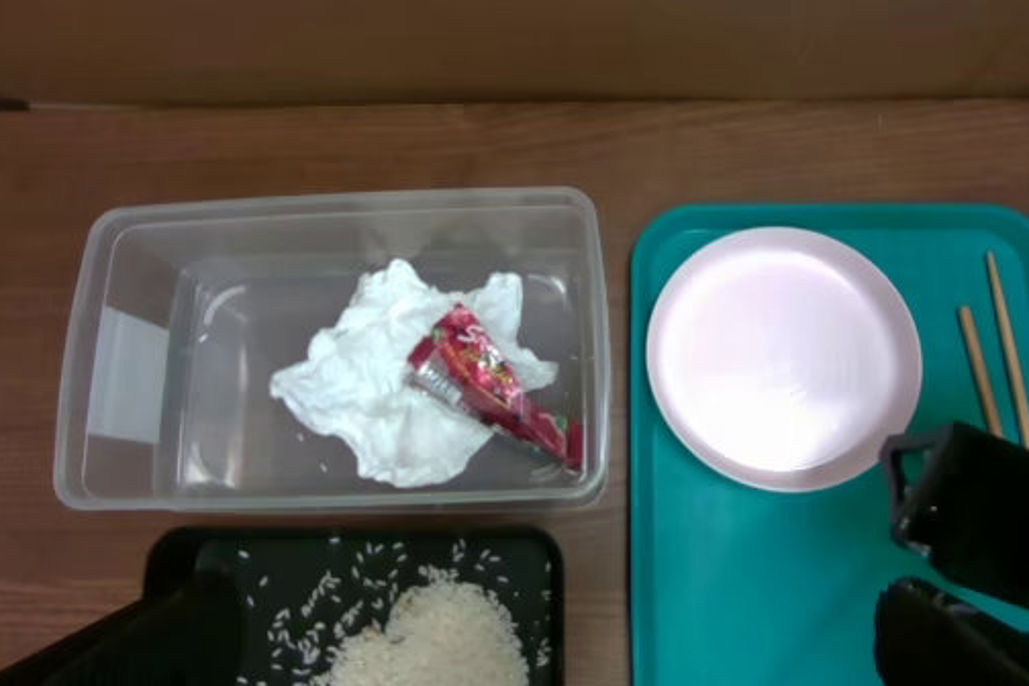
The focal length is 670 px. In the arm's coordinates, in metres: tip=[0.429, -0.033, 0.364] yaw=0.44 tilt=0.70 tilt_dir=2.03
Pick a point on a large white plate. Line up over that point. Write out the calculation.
Large white plate: pixel (780, 329)
Going straight down, the gripper lands at: (569, 547)
Offset right in the picture ≈ 0.151 m
Offset up in the picture ≈ 0.153 m
Picture right, in the arm's axes = (cos(yaw), sin(yaw)) = (cos(0.44), sin(0.44)) = (0.905, 0.426)
Picture up, in the arm's axes = (-sin(yaw), cos(yaw)) = (-0.426, 0.905)
Move = offset right · picture right + offset up · picture up = 0.151 · (0.905, 0.426) + 0.153 · (-0.426, 0.905) = (0.071, 0.203) m
Goal = tip + move = (0.429, -0.033) + (0.071, 0.203) = (0.500, 0.170) m
Distance to move = √(0.071² + 0.203²) = 0.215 m
Lined up before moving (within 0.02 m)? 0.215 ≥ 0.02, so no
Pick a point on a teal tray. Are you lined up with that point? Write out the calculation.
Teal tray: pixel (762, 568)
Going straight down, the gripper lands at: (569, 547)
Offset right in the picture ≈ 0.129 m
Offset up in the picture ≈ -0.012 m
Picture right, in the arm's axes = (cos(yaw), sin(yaw)) = (cos(0.44), sin(0.44)) = (0.905, 0.426)
Picture up, in the arm's axes = (-sin(yaw), cos(yaw)) = (-0.426, 0.905)
Move = offset right · picture right + offset up · picture up = 0.129 · (0.905, 0.426) + (-0.012) · (-0.426, 0.905) = (0.122, 0.044) m
Goal = tip + move = (0.429, -0.033) + (0.122, 0.044) = (0.551, 0.011) m
Distance to move = √(0.122² + 0.044²) = 0.130 m
Lined up (within 0.02 m)? 0.130 ≥ 0.02, so no
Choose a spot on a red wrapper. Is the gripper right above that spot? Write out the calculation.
Red wrapper: pixel (464, 374)
Going straight down, the gripper lands at: (569, 547)
Offset right in the picture ≈ -0.068 m
Offset up in the picture ≈ 0.108 m
Picture right, in the arm's axes = (cos(yaw), sin(yaw)) = (cos(0.44), sin(0.44)) = (0.905, 0.426)
Picture up, in the arm's axes = (-sin(yaw), cos(yaw)) = (-0.426, 0.905)
Move = offset right · picture right + offset up · picture up = -0.068 · (0.905, 0.426) + 0.108 · (-0.426, 0.905) = (-0.108, 0.069) m
Goal = tip + move = (0.429, -0.033) + (-0.108, 0.069) = (0.321, 0.036) m
Distance to move = √((-0.108)² + 0.069²) = 0.128 m
Lined up (within 0.02 m)? 0.128 ≥ 0.02, so no
